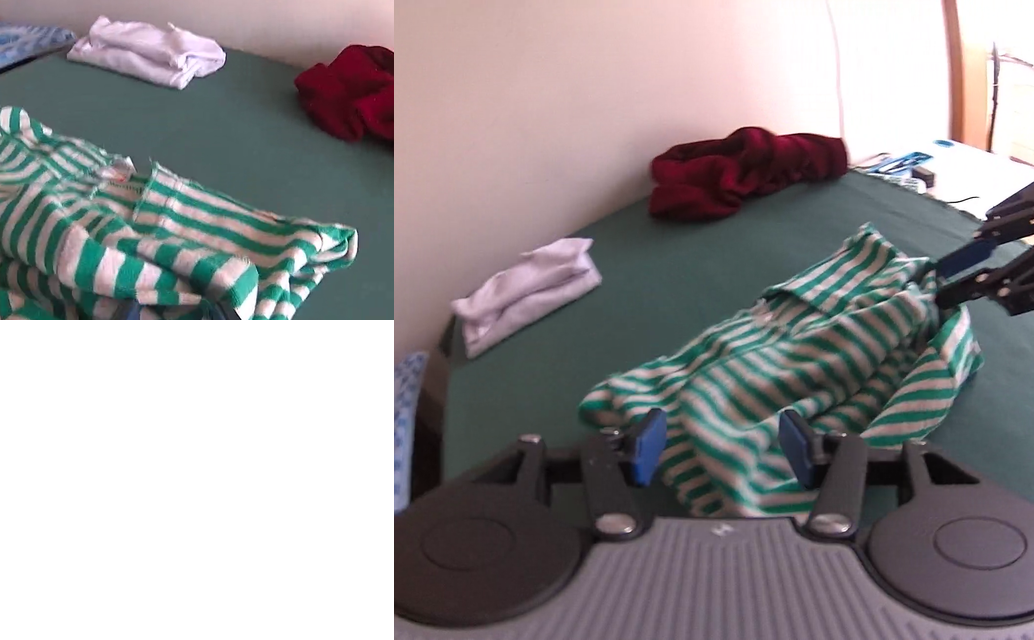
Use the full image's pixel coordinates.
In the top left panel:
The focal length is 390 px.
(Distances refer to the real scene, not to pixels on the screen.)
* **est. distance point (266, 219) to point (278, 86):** 16.0 in
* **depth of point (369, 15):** 24.2 in
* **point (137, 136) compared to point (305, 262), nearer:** point (305, 262)
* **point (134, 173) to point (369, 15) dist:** 21.8 in
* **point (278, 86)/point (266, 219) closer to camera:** point (266, 219)
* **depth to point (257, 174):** 15.5 in
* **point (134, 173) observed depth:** 11.2 in
